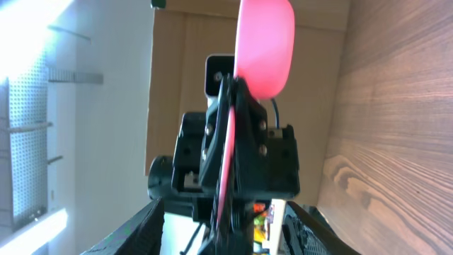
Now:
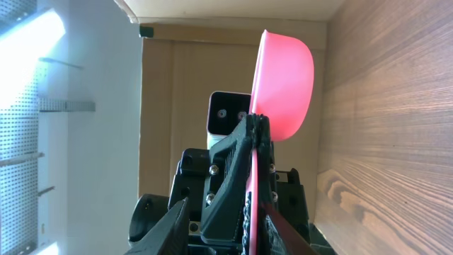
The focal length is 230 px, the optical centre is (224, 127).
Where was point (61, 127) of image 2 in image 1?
[69, 98]
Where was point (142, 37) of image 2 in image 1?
[154, 8]
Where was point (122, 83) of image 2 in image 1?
[131, 57]
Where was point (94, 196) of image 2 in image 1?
[101, 168]
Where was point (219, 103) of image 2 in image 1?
moved
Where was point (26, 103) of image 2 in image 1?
[35, 72]
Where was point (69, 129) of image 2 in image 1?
[77, 100]
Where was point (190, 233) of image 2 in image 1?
moved
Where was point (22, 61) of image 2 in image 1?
[30, 29]
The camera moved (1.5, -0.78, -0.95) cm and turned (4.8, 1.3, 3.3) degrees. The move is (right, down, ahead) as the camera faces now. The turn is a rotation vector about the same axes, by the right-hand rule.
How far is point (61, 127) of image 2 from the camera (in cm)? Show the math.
In image 1: (69, 98)
Lens distortion: small
With the camera's turn undone = (69, 98) rotated by (-4.8, -1.3, -3.3) degrees = (61, 126)
Shift in y = 126 - 127 = -1 px, too small to triangulate
Depth ≈ 208.7 cm
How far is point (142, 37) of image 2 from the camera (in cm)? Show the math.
In image 1: (154, 8)
Lens distortion: small
With the camera's turn undone = (154, 8) rotated by (-4.8, -1.3, -3.3) degrees = (145, 35)
Shift in x = 145 - 142 = 3 px, too small to triangulate
Depth ≈ 89.7 cm
